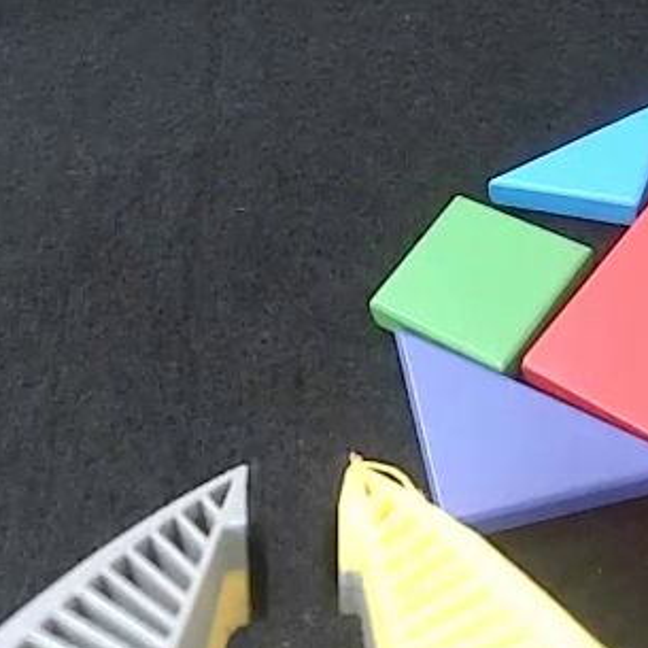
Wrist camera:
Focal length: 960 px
The horizontal direction the green square seen at (483, 275) must move in the image to reach the blue triangle seen at (589, 171) is right.
Vertical direction of the green square seen at (483, 275) from the blue triangle seen at (589, 171) in the frame: down
